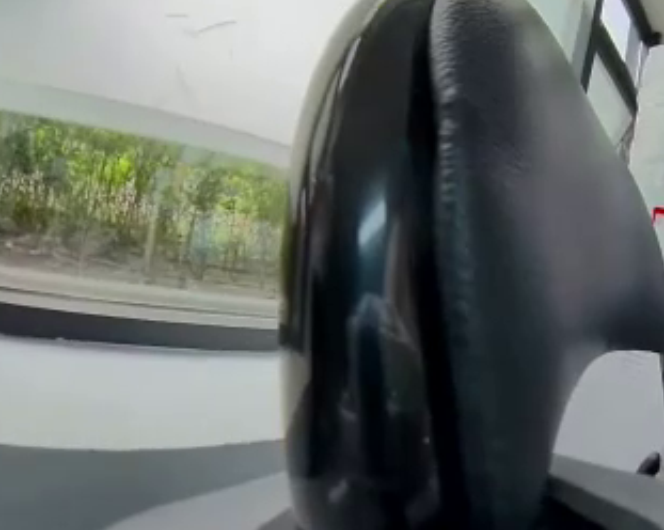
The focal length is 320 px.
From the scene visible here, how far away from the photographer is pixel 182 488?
33.3 centimetres

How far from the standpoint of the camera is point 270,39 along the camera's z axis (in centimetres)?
62.2

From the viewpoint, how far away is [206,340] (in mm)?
614

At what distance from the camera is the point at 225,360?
0.60m

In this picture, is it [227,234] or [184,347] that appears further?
[227,234]

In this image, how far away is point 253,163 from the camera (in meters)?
0.68

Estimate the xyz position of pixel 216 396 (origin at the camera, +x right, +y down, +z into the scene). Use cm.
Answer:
(-18.2, 19.2, 48.7)

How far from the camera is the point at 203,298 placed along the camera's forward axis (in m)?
0.70

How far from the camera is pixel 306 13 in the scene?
63.0cm

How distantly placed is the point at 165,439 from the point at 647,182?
36.32 inches

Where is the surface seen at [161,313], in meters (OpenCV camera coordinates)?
(-0.320, 0.084, 0.612)

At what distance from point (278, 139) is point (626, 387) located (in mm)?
878

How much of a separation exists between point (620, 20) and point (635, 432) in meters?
2.11

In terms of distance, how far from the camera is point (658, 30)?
109.8cm

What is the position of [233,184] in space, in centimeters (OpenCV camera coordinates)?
(-20.3, -16.1, 68.4)

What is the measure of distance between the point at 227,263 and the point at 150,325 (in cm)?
21.0

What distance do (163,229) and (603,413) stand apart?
0.96m

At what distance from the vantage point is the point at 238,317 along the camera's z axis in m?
0.70

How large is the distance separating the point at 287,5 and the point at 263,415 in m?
0.77
